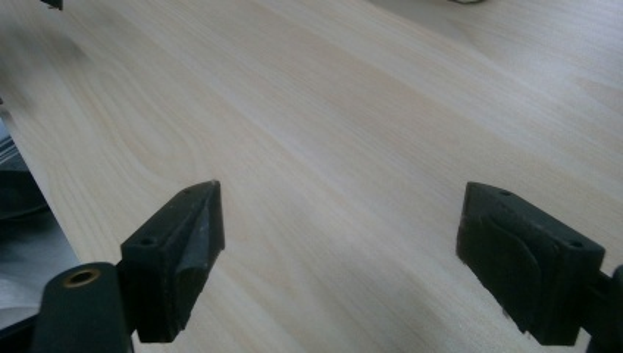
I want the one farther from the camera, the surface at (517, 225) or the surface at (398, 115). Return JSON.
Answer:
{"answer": "surface at (398, 115)"}
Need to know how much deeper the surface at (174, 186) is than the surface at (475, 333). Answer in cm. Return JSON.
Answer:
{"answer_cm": 4.7}
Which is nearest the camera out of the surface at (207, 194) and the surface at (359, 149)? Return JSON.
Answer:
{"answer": "surface at (207, 194)"}
